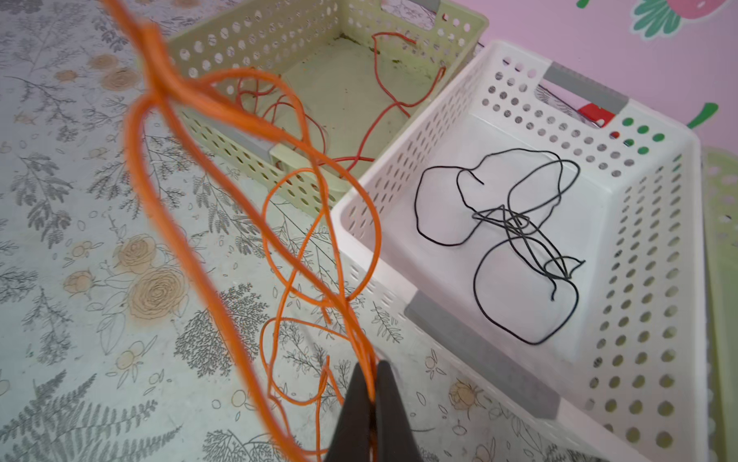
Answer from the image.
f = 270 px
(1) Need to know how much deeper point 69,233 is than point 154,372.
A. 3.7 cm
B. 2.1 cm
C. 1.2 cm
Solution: A
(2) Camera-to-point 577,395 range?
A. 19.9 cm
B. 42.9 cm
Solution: A
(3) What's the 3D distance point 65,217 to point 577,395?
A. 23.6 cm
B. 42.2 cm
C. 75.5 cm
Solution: B
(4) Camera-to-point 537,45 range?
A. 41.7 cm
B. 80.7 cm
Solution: A
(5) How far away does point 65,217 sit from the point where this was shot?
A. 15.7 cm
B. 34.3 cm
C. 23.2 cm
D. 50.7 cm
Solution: C
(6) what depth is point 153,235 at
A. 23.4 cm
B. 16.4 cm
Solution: A
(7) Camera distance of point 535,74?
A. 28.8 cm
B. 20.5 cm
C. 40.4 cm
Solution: A
